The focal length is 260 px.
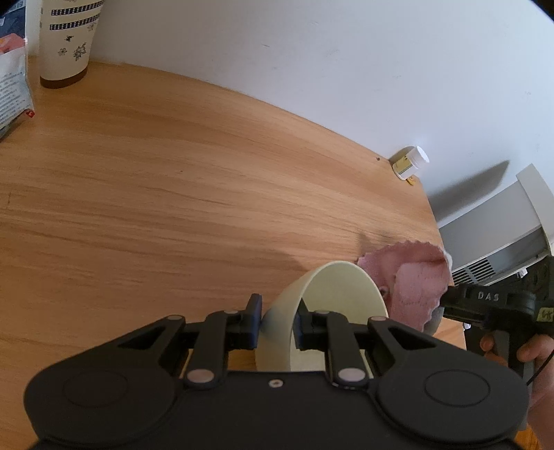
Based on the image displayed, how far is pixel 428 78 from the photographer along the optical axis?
290mm

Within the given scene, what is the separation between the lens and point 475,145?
1.342 feet

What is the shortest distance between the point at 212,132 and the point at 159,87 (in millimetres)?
98

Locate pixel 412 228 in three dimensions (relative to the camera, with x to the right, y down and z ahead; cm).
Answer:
(23.4, -0.8, 39.2)

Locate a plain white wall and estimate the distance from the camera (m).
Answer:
(311,52), 0.268 m

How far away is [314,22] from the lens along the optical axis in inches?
9.01

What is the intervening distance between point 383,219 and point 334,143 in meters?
0.139

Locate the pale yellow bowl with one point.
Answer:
(332, 305)

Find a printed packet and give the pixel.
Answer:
(12,82)

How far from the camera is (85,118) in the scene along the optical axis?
184 mm

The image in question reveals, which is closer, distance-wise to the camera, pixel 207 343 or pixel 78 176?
pixel 207 343

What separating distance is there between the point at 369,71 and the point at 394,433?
1.271 ft

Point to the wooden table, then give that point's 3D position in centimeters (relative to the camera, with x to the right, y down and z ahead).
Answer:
[172,193], at (-8.6, -3.4, 20.4)

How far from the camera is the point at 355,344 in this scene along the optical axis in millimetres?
73

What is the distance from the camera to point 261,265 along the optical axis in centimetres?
21.9

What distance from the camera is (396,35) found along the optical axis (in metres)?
0.235

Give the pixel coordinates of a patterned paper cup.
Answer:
(68,37)

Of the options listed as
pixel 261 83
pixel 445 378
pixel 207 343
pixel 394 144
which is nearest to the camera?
pixel 445 378

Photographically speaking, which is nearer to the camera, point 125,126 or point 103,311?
point 103,311

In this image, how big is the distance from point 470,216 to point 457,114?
0.953 feet

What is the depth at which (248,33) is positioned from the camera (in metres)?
0.239

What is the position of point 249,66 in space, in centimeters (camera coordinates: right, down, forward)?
(-3.2, -21.8, 28.3)
